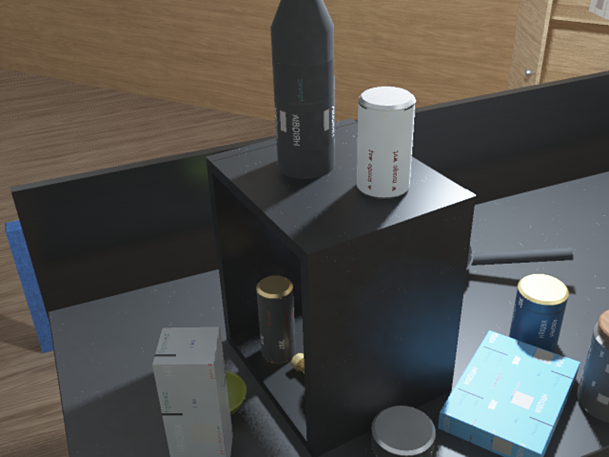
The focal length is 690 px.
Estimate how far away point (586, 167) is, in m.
1.693
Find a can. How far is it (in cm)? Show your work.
Position in the image: (539, 311)
Edge pixels: (531, 344), (546, 275)
Apparent span = √((546 − 531)² + (344 − 275)²) = 71 px
True span ≈ 10.8 cm
Depth = focal length × true span ÷ apparent span = 690 × 10.8 ÷ 71 = 105.0 cm
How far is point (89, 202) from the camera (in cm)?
124.0
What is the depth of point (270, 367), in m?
1.054
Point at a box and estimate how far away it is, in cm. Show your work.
Position in the image: (509, 397)
Edge pixels: (462, 376), (559, 416)
Apparent span = √((559 − 462)² + (416 − 376)²) = 105 px
True span ≈ 14.0 cm
Depth = focal length × true span ÷ apparent span = 690 × 14.0 ÷ 105 = 92.0 cm
